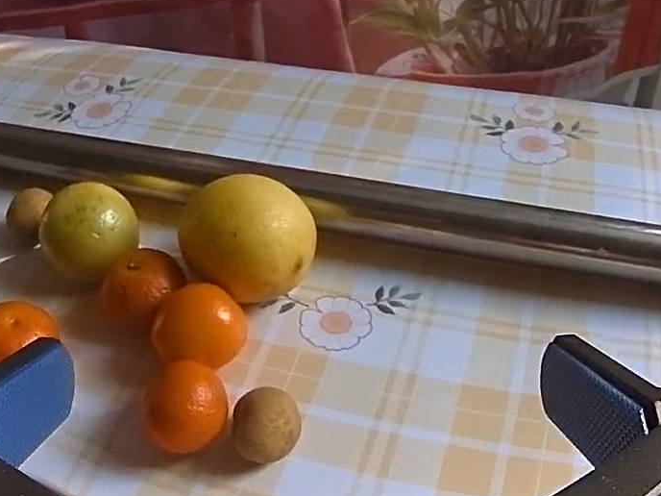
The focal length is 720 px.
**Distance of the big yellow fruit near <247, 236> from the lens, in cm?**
28.8

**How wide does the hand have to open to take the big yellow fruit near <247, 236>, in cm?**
5.8

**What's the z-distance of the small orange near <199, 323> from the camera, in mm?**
275

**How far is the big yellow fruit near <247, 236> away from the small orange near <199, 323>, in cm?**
4.0

